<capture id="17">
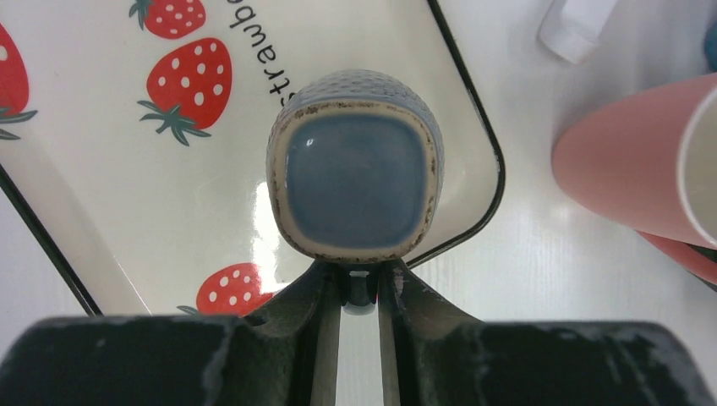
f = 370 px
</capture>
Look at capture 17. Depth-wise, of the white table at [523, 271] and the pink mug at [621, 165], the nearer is the pink mug.
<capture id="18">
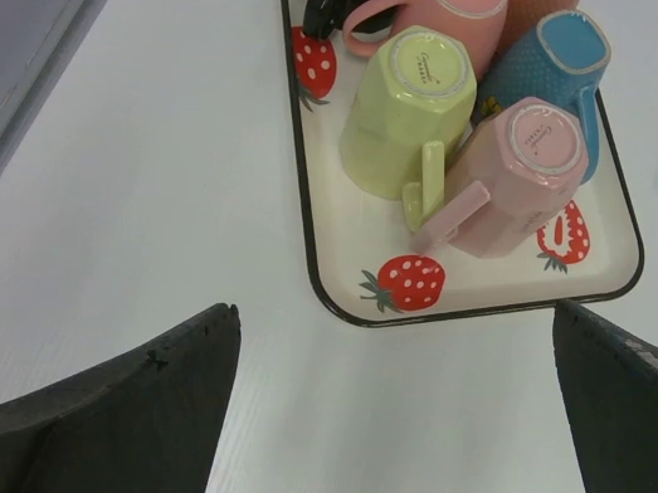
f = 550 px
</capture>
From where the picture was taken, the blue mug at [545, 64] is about 34 centimetres away.
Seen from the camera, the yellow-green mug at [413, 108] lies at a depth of 31 centimetres.
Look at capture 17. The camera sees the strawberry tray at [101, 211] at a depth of 22 centimetres.
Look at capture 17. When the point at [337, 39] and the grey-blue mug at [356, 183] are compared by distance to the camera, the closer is the grey-blue mug at [356, 183].
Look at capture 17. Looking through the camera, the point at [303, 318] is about 7 centimetres away.
